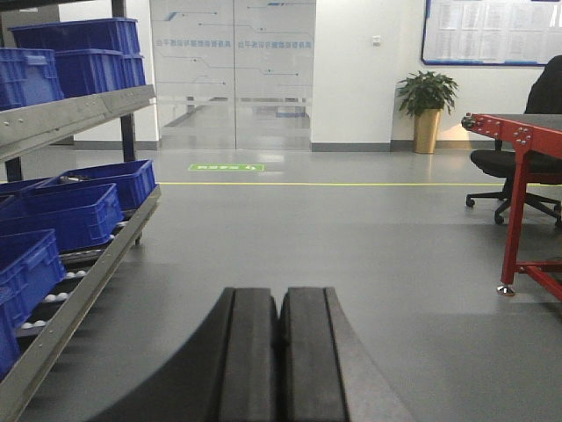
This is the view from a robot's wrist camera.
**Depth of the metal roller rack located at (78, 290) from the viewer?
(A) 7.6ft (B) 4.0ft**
B

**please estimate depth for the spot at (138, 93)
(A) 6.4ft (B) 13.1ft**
A

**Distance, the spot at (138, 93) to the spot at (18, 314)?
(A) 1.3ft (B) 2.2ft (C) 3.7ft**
C

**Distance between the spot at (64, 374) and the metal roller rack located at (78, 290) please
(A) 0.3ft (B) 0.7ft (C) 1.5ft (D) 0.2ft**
C

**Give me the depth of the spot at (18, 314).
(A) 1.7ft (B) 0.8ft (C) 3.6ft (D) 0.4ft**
C

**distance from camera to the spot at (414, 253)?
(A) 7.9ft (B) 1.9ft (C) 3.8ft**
A

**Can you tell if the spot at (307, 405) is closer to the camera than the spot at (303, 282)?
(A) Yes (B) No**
A

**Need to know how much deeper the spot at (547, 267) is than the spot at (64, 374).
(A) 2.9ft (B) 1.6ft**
B

